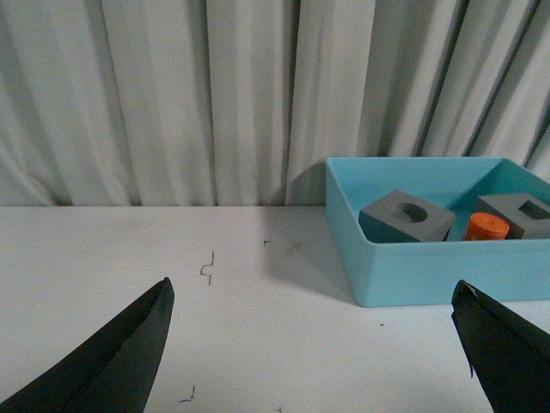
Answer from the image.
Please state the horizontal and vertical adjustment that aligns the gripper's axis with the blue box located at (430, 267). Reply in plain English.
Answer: In the gripper frame, pointing the fingers straight at the blue box located at (430, 267) calls for a shift of 16.6 centimetres to the right and 17.5 centimetres down.
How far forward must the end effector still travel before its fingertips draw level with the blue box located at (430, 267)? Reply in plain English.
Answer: The blue box located at (430, 267) is 22.2 centimetres ahead.
